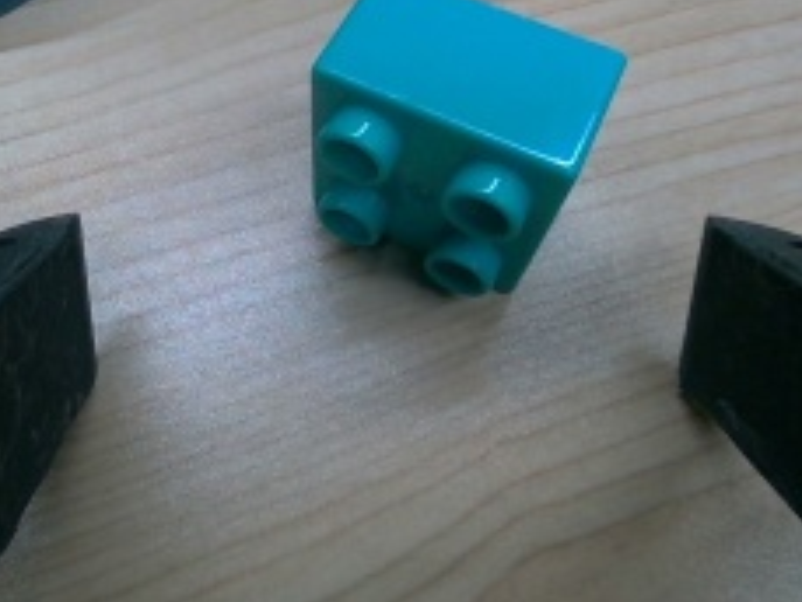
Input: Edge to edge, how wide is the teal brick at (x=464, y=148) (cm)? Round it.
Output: I'd say 3 cm.
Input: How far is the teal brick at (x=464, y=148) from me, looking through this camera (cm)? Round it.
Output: About 8 cm.
